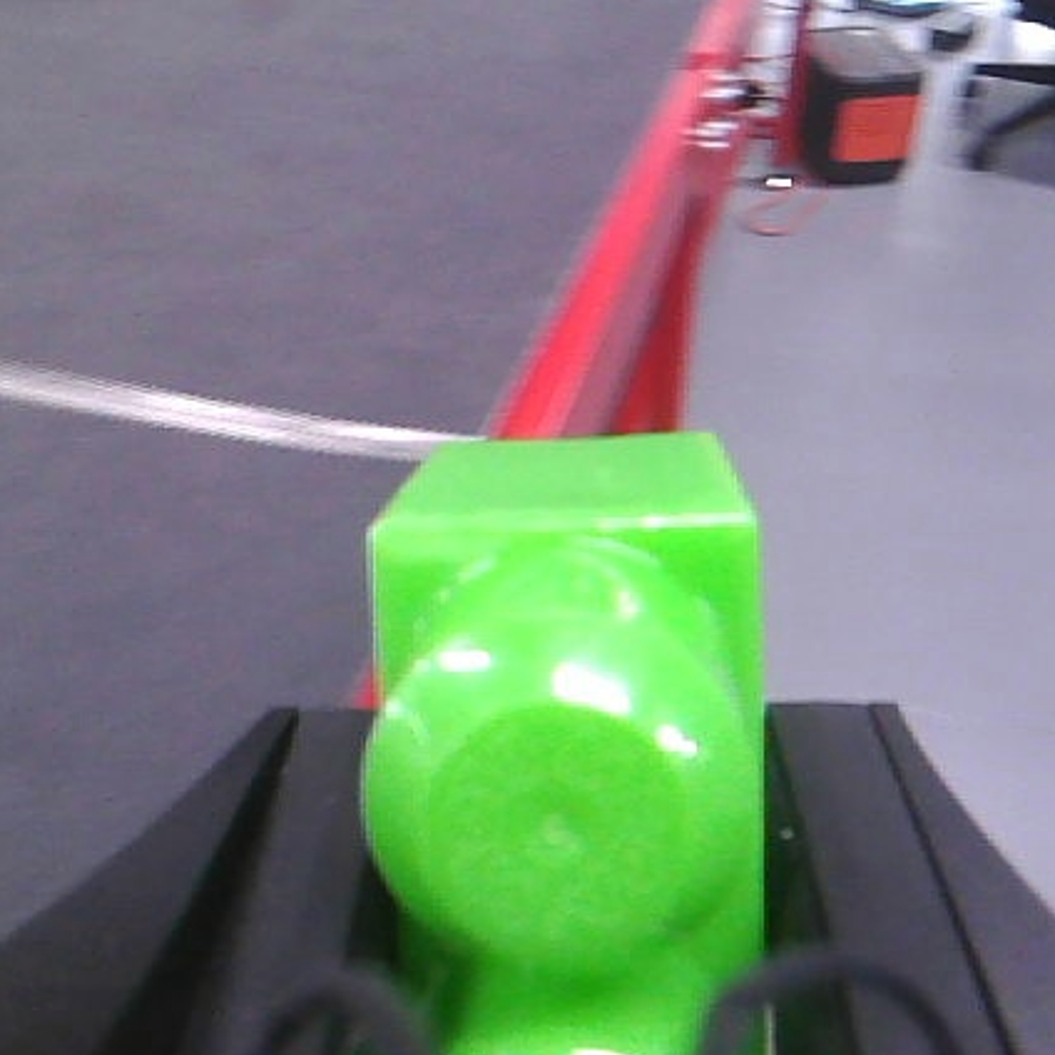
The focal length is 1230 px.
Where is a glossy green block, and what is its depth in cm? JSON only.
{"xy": [566, 760], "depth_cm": 8.6}
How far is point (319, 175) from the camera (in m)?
0.930
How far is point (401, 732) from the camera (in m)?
0.089
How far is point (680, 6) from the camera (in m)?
1.251
